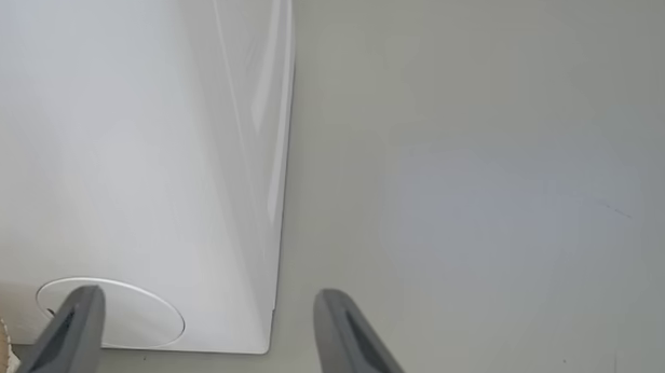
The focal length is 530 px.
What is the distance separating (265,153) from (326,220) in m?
0.133

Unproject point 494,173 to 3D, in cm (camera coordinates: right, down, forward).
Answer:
(13.8, -1.1, 51.5)

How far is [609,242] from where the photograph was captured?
46.5cm

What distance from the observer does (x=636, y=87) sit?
573 millimetres

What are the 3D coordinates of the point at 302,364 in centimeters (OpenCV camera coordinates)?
(-2.1, 13.5, 40.2)

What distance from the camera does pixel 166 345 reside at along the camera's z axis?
37.8 cm

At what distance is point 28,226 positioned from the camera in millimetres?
262

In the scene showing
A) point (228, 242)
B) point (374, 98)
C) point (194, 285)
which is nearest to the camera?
point (228, 242)

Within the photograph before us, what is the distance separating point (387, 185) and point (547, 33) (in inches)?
10.48

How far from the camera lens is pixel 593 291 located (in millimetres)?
438

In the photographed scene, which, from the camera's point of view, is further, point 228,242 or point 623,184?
point 623,184

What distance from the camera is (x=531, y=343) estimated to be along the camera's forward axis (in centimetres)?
41.2

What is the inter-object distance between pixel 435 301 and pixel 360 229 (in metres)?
0.088

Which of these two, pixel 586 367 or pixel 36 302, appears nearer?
pixel 36 302

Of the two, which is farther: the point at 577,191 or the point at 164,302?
the point at 577,191

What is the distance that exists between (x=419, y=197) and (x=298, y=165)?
116 millimetres

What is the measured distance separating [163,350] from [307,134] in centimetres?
26.5

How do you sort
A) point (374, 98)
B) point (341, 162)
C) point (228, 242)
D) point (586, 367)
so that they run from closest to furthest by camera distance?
point (228, 242) < point (586, 367) < point (341, 162) < point (374, 98)

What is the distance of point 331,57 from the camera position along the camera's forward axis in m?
0.639

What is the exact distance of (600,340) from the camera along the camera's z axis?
1.357 ft

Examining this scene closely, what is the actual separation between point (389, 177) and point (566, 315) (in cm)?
17.8

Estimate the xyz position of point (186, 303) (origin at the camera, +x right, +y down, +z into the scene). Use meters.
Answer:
(-0.092, 0.076, 0.328)

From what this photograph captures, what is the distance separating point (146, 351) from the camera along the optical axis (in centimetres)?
40.9
